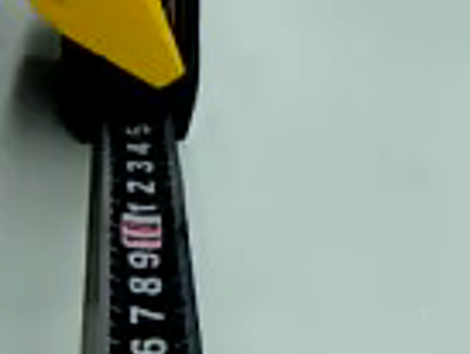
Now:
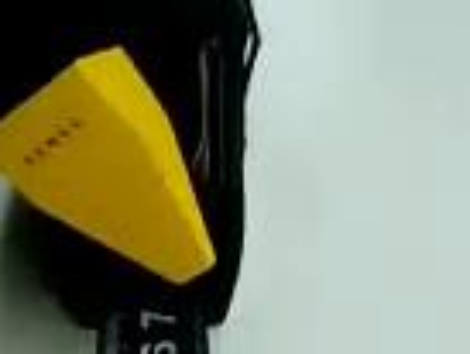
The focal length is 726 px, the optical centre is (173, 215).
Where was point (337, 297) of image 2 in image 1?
[268, 130]
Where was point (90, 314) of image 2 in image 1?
[82, 137]
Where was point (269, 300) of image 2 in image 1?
[216, 132]
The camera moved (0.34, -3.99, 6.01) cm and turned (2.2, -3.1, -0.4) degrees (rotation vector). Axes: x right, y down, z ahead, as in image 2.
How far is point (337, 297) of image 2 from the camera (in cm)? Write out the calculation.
Match in image 1: (268, 130)
Lens distortion: small
Corrected for the turn = (268, 130) rotated by (-2.2, 3.1, 0.4) degrees = (308, 158)
Parallax in y = 158 − 297 = -139 px
Pixels from centre = 158 − 215 = -57 px
Depth = (focal length × move down − pixels from centre × move ahead) / parallax = (726 × (-3.99) − (-57) × 6.01) / (-139) = (-2896.74 − (-342.57)) / (-139) = -2554.17 / (-139) = 18.4 cm
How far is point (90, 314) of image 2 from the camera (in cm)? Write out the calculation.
Match in image 1: (82, 137)
Lens distortion: small
Corrected for the turn = (82, 137) rotated by (-2.2, 3.1, 0.4) degrees = (122, 165)
Parallax in y = 165 − 314 = -149 px
Pixels from centre = 165 − 215 = -50 px
Depth = (focal length × move down − pixels from centre × move ahead) / parallax = (726 × (-3.99) − (-50) × 6.01) / (-149) = (-2896.74 − (-300.5)) / (-149) = -2596.24 / (-149) = 17.4 cm
